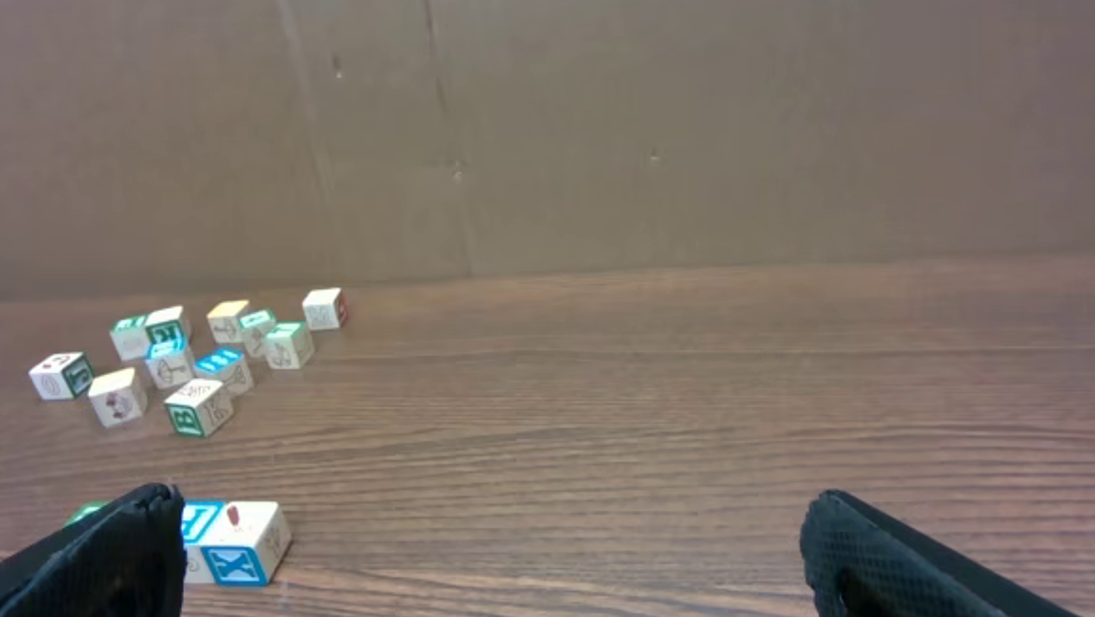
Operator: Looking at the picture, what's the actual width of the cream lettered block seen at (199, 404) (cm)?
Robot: Roughly 4.4 cm.
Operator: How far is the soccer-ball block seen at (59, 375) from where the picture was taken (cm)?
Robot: It's about 51.6 cm away.
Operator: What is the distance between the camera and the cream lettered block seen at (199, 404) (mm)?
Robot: About 441 mm.
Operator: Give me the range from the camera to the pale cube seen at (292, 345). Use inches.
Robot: The pale cube seen at (292, 345) sits about 20.4 in away.
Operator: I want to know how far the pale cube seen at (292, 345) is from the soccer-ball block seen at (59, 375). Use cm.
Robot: approx 20.1 cm
